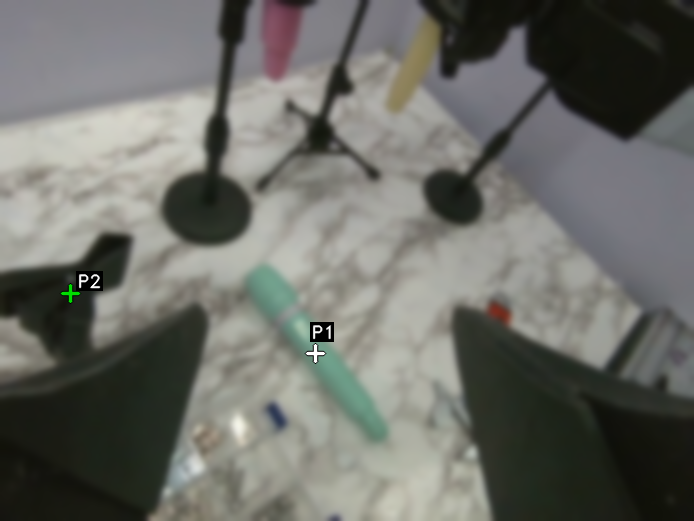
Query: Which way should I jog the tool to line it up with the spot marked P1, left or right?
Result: left
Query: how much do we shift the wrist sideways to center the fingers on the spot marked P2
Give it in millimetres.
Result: left 148
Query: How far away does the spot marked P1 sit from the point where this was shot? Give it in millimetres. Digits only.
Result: 465
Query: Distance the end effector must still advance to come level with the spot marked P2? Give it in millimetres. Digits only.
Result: 56
